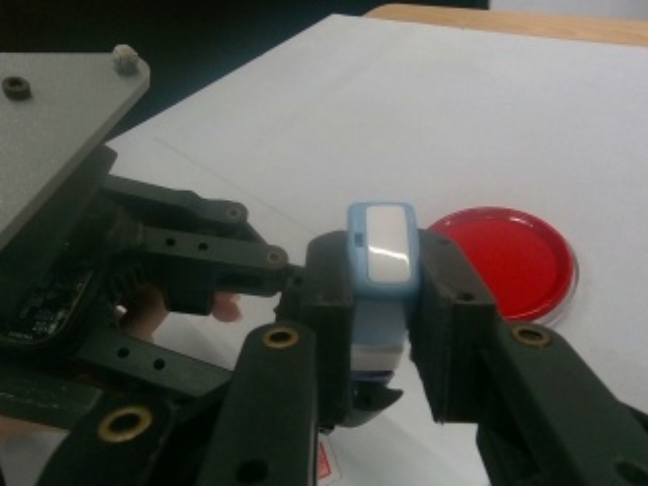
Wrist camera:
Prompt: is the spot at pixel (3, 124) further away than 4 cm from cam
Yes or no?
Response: yes

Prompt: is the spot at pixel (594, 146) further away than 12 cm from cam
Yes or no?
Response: yes

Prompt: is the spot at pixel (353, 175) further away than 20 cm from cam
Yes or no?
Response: yes

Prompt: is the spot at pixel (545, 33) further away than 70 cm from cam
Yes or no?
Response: no

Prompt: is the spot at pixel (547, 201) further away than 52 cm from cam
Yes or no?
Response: no

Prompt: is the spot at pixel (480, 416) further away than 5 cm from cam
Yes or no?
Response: yes

